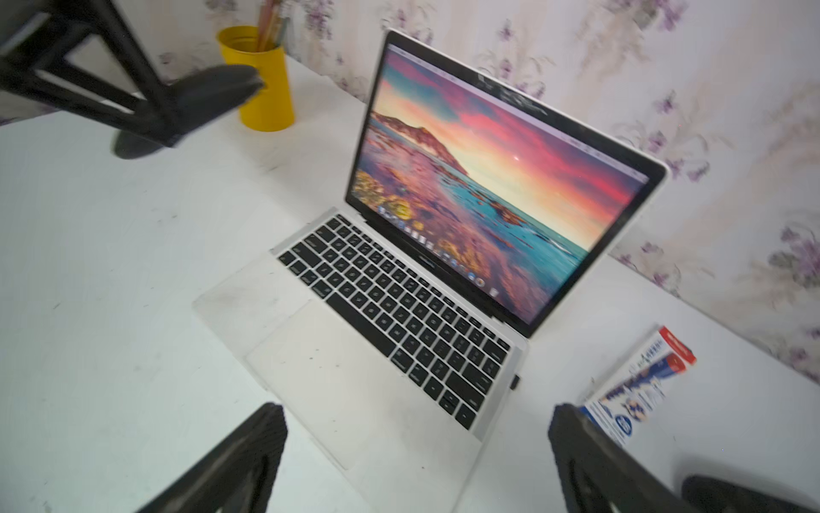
As far as I can tell, the plugged-in wireless mouse receiver near (515,381) is 0.307 m from the camera.
Compared with the jaws, the plugged-in wireless mouse receiver near (515,381) is off to the right.
Along the tool axis, the laptop near (311,346) sits beyond the tool tip by 0.158 m.
To grasp the laptop near (311,346), the jaws have to slide left.
